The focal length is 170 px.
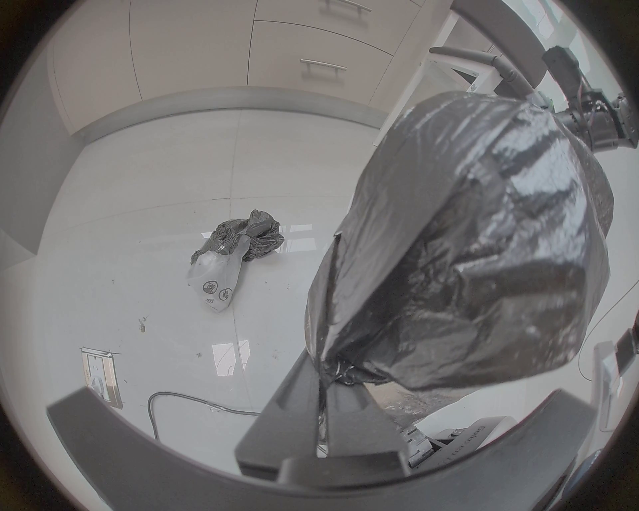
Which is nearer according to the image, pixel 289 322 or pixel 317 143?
pixel 289 322

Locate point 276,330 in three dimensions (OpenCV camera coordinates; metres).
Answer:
(-0.079, 0.136, 0.292)

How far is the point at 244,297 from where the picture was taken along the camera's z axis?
298 mm

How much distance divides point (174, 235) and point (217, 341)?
9.24 inches

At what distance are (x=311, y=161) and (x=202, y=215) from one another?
33.6 cm

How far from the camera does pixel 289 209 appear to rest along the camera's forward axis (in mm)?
391

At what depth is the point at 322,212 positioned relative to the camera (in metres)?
0.415

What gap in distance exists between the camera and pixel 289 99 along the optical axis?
1.654ft

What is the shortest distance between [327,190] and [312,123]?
0.353m

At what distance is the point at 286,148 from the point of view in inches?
18.35

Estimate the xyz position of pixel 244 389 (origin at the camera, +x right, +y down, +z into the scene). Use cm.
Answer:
(-13.2, 23.4, 23.8)

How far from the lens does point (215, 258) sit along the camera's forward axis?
0.233m

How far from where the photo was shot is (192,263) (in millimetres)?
241

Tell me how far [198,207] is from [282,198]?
0.649ft

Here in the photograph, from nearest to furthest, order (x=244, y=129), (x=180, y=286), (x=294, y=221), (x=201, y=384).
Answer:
(x=201, y=384) < (x=180, y=286) < (x=294, y=221) < (x=244, y=129)

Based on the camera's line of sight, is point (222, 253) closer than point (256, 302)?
Yes

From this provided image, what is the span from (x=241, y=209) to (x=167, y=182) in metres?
0.227

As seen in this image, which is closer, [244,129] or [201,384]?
[201,384]

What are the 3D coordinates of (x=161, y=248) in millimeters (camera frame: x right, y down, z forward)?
(-326, -17, 277)

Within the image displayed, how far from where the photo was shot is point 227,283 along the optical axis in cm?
25.6

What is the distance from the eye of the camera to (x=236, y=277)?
0.278 metres

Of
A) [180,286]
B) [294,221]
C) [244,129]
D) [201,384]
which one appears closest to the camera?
[201,384]

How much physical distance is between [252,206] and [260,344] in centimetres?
29.0
